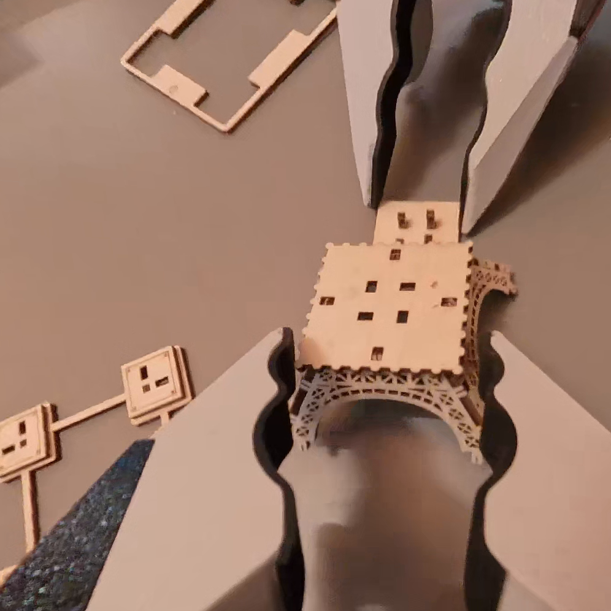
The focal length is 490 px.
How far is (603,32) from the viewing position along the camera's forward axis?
0.21m

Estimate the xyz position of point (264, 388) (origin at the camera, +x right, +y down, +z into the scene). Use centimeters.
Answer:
(-0.8, 1.9, 10.9)

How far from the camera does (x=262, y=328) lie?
0.20 meters

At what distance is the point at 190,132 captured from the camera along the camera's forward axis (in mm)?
265

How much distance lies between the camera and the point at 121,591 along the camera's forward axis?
2.59 inches

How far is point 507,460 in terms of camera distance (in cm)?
8.7

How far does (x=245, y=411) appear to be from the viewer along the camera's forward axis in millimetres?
101

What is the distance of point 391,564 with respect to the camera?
0.14 m

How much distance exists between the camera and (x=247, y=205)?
23.1cm

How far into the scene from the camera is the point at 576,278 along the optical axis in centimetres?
16.3
